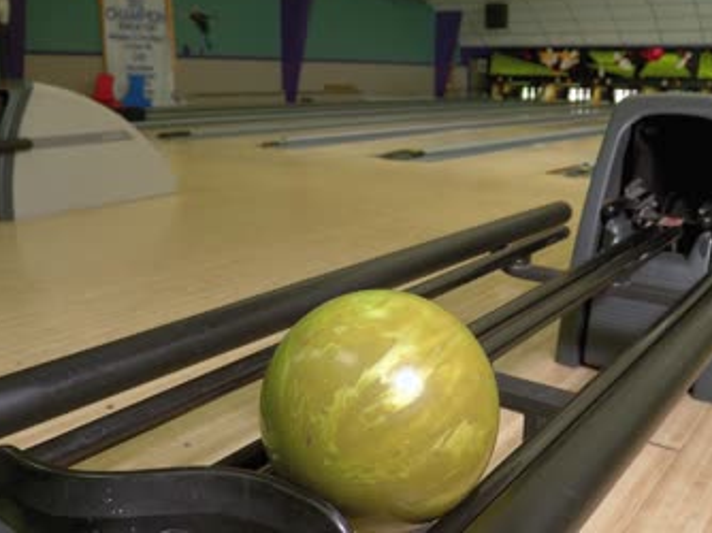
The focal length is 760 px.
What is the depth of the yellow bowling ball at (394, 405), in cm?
67.0
